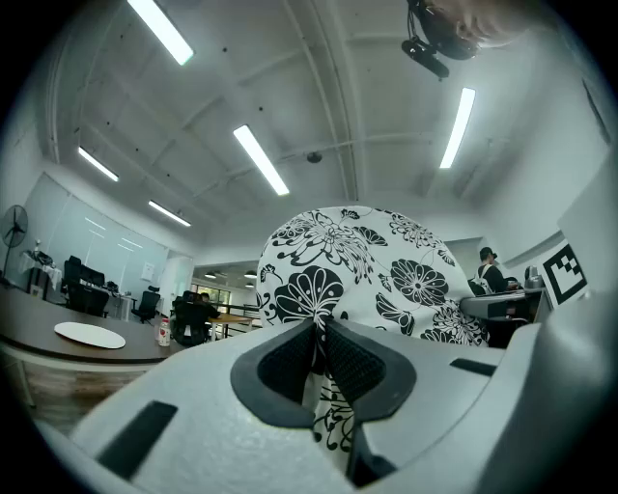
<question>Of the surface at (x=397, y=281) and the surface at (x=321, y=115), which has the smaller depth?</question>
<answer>The surface at (x=397, y=281) is closer.</answer>
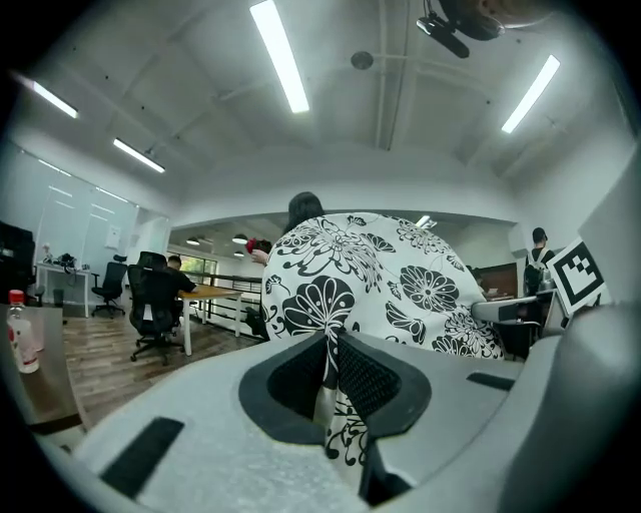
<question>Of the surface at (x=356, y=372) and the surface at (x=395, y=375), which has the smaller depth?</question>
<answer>The surface at (x=395, y=375) is closer.</answer>
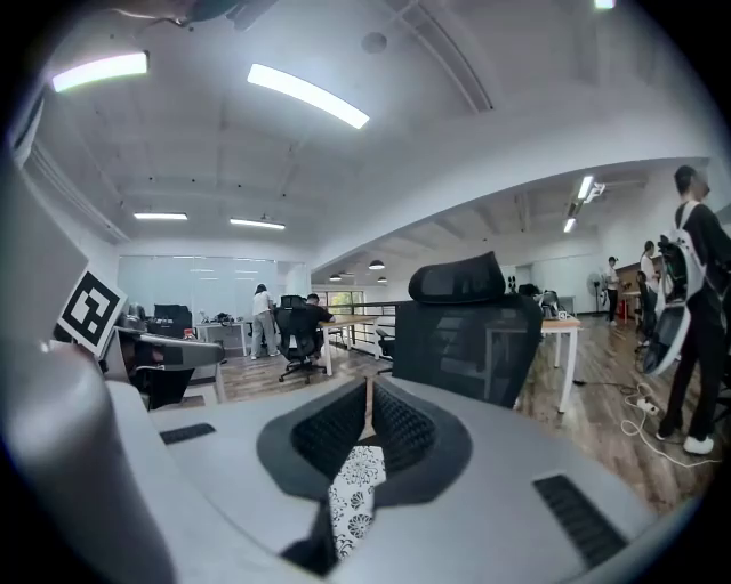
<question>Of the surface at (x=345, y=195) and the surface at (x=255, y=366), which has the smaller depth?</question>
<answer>The surface at (x=255, y=366) is closer.</answer>
